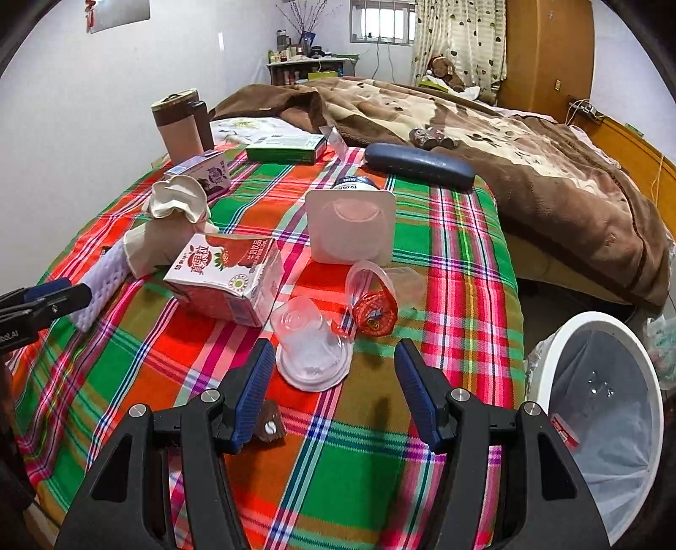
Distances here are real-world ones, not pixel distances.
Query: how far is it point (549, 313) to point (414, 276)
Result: It comes to 91.5 centimetres.
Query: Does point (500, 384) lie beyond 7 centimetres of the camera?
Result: Yes.
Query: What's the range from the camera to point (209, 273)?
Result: The depth is 15.5 centimetres.
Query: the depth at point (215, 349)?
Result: Point (215, 349) sits about 15.3 centimetres away.
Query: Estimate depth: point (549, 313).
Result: 70.5 centimetres from the camera.
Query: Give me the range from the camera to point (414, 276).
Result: I'd say 18.7 centimetres.
